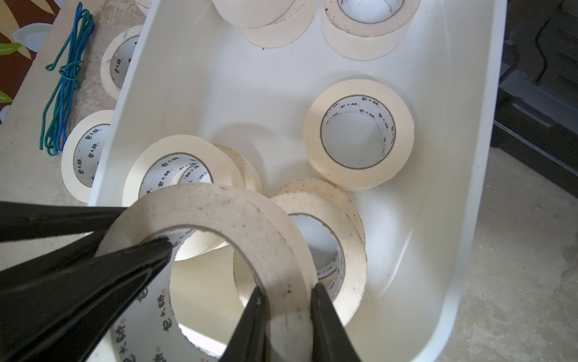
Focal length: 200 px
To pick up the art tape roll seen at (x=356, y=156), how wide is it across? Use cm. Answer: 11.6 cm
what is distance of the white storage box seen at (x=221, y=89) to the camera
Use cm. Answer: 29.1 cm
